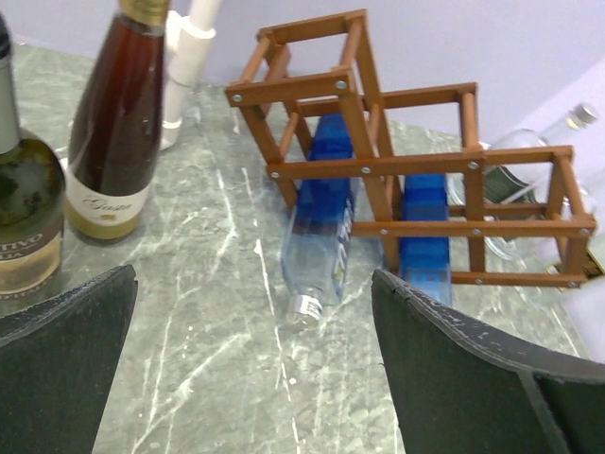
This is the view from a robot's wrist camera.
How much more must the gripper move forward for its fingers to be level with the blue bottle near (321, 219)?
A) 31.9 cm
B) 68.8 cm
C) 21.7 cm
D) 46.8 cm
C) 21.7 cm
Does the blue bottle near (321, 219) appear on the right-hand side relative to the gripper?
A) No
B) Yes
B) Yes
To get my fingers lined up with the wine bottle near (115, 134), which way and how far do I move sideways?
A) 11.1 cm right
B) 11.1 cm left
B) 11.1 cm left
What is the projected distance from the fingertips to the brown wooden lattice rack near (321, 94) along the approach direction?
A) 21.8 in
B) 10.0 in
B) 10.0 in
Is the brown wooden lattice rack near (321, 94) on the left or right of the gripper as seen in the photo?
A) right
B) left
A) right
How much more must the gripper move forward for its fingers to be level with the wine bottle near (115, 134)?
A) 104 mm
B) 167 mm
B) 167 mm
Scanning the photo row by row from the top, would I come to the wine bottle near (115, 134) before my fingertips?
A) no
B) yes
B) yes
